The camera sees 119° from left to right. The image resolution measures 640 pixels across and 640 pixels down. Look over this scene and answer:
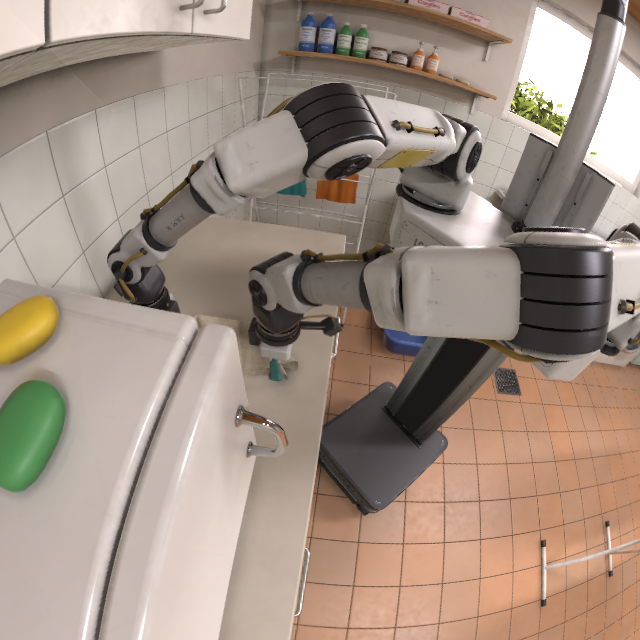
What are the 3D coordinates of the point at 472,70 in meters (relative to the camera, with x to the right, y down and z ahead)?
(0.826, -1.352, 1.127)

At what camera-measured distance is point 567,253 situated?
0.446 feet

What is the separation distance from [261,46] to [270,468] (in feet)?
6.22

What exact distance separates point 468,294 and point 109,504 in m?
0.25

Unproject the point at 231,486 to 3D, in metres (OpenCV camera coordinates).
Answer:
(-0.086, 0.162, 0.260)

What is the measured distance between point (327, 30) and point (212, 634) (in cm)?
197.5

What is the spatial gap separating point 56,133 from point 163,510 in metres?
0.67

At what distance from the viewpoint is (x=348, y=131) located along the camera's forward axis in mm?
233

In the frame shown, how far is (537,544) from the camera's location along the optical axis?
984 millimetres

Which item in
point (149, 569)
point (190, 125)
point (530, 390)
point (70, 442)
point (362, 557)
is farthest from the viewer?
point (530, 390)

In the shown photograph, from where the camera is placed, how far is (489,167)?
152.9 cm

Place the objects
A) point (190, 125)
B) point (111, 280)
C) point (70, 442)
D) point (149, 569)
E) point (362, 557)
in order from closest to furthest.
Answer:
point (149, 569), point (70, 442), point (111, 280), point (190, 125), point (362, 557)

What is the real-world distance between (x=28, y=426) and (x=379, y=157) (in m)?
0.38

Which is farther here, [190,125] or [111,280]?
[190,125]

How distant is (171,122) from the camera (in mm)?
748

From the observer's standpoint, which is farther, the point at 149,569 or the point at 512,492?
the point at 512,492

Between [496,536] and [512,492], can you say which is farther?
[512,492]

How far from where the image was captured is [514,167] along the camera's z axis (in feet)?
4.87

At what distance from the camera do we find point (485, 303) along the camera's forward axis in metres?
0.18

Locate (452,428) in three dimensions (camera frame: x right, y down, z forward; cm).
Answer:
(69.6, 57.0, 144.1)

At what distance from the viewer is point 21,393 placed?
12.1cm

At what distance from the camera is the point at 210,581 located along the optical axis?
7.62 inches

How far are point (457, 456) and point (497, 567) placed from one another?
2.084 ft
